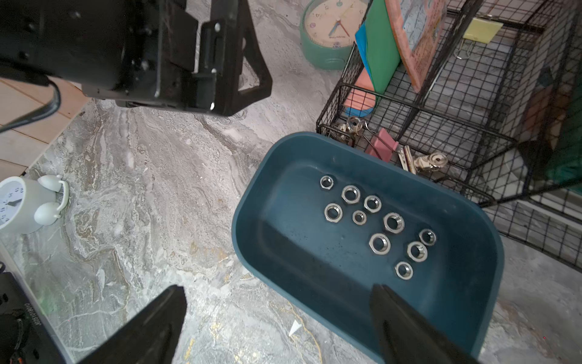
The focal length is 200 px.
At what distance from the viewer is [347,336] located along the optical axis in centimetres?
18.6

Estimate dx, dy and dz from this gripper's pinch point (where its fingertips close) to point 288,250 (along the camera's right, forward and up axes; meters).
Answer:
(0.010, 0.179, -0.038)

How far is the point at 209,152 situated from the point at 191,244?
5.47 inches

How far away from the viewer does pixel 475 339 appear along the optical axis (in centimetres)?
17.0

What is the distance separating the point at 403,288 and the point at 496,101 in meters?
0.27

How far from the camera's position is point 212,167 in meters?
0.33

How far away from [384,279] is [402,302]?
0.20 meters

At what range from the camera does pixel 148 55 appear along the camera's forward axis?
0.11m

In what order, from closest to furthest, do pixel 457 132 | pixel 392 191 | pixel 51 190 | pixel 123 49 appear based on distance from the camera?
pixel 123 49
pixel 392 191
pixel 457 132
pixel 51 190

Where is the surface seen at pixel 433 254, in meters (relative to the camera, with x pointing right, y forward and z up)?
(0.184, 0.243, -0.083)

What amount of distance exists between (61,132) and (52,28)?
523 mm

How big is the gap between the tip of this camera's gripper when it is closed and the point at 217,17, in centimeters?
13.7

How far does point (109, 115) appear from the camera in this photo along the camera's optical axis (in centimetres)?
40.5

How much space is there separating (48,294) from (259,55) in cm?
46.4

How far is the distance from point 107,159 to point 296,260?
37.9 centimetres

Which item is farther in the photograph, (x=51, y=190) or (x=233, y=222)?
(x=51, y=190)

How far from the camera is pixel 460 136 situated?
28.0cm

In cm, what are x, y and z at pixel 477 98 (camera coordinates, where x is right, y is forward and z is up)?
(28.4, 29.1, 10.9)

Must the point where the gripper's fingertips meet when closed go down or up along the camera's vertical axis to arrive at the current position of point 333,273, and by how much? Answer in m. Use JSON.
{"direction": "down", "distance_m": 0.060}

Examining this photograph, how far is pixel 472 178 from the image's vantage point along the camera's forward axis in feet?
0.86

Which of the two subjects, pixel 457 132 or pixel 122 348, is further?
pixel 457 132

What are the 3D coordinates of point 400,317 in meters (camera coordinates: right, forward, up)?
(0.044, 0.073, -0.046)

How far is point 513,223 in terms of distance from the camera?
0.24 metres

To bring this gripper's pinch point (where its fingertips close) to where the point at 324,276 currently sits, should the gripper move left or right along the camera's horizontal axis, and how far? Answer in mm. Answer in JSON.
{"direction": "right", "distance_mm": 55}

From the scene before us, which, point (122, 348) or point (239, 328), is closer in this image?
point (122, 348)

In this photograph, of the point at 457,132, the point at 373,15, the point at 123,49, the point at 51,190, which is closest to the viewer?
the point at 123,49

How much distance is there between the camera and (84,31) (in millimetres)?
91
